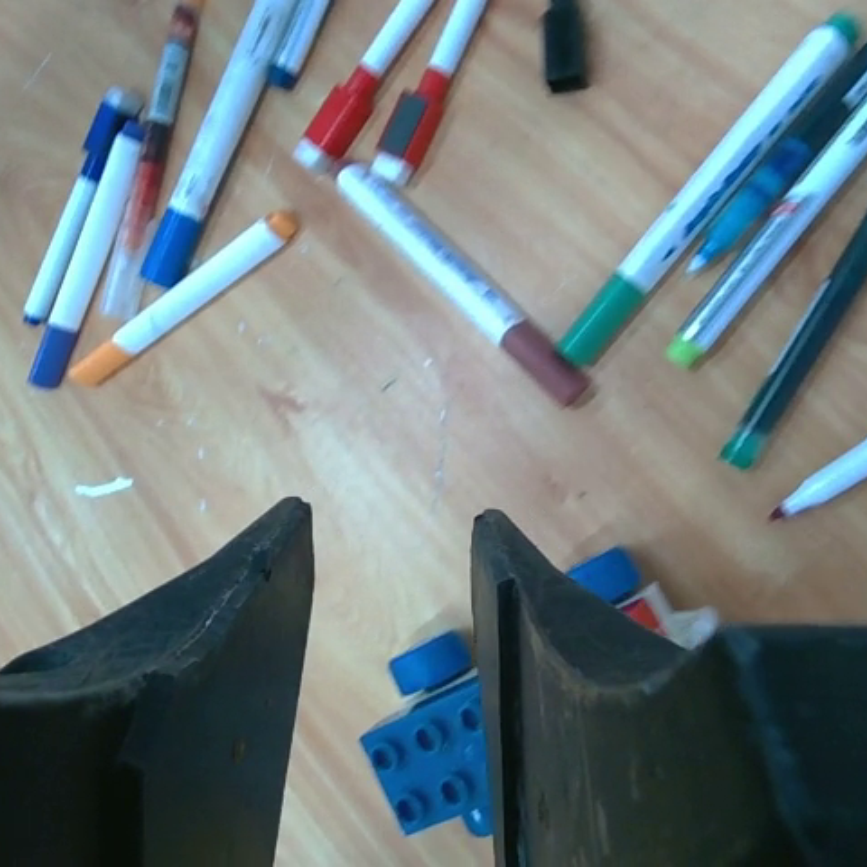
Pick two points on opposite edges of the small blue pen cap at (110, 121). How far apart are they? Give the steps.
Physical span ≈ 4.1 cm
Edge pixels: (79, 172), (130, 91)
Span in pixels = sqrt((130 - 79)^2 + (172 - 91)^2) = 96 px
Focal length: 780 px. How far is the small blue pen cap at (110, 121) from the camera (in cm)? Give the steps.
Distance from the camera = focal length * physical span / span in pixels = 780 * 4.1 / 96 = 33.3 cm
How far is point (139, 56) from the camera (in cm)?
33.1
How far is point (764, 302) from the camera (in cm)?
23.2
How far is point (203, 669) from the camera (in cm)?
7.6
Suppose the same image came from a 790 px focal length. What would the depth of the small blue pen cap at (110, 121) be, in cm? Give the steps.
Distance from the camera = focal length * physical span / span in pixels = 790 * 4.1 / 96 = 33.7 cm
